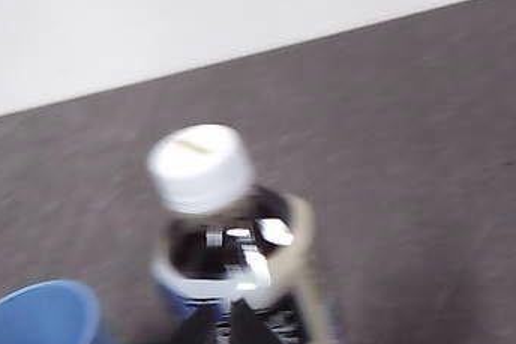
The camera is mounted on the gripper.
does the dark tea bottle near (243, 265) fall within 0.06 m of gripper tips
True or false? False.
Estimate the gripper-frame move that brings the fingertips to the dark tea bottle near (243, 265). 0.008 m right / 0.042 m down / 0.095 m forward.
